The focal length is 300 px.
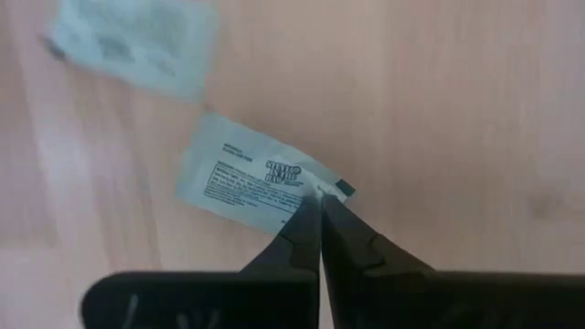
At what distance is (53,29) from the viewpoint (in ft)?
0.351

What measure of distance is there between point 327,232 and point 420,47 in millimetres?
64

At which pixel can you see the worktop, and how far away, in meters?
[439,109], 0.096 meters

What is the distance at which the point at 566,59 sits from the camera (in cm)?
8.9

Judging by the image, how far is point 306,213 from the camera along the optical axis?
0.087 metres

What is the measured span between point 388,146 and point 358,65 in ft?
0.094

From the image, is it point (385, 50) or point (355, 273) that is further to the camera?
point (385, 50)

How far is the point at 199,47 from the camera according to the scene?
0.333ft

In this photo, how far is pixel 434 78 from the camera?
9.4cm

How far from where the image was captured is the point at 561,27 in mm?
87

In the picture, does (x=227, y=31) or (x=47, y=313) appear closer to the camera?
(x=227, y=31)

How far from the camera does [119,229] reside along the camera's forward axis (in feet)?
0.392

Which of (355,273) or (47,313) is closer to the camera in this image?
(355,273)

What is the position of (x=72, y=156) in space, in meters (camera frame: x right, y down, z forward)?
(-0.086, -0.003, 0.116)

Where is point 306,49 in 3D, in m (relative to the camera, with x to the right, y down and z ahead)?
(0.005, -0.038, 0.097)

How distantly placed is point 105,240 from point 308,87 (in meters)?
0.102

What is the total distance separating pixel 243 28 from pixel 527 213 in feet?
0.371

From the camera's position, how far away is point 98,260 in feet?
0.406

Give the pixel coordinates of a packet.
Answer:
[251, 179]
